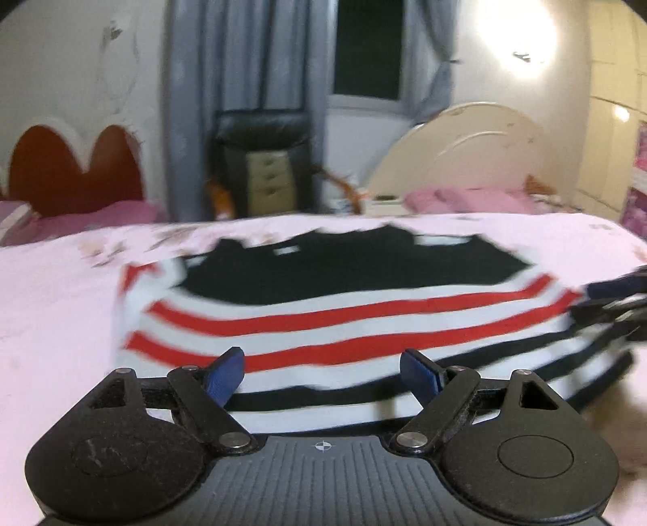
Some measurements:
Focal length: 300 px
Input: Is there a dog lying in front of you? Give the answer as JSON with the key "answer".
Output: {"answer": "no"}
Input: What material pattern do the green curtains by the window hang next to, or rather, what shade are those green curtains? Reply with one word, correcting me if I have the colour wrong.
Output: Blue-grey
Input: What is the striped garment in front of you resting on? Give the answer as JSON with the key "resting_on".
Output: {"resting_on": "a bed with a pale pink cover"}
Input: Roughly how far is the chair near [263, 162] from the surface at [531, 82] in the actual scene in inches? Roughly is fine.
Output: Roughly 79 inches.
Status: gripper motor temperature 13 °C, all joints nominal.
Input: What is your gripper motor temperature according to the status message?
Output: My gripper motor temperature is 13 °C.
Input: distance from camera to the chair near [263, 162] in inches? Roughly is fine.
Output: Roughly 47 inches.
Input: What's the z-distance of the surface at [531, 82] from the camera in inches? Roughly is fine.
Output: Roughly 56 inches.
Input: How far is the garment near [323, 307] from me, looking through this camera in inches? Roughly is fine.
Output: Roughly 10 inches.
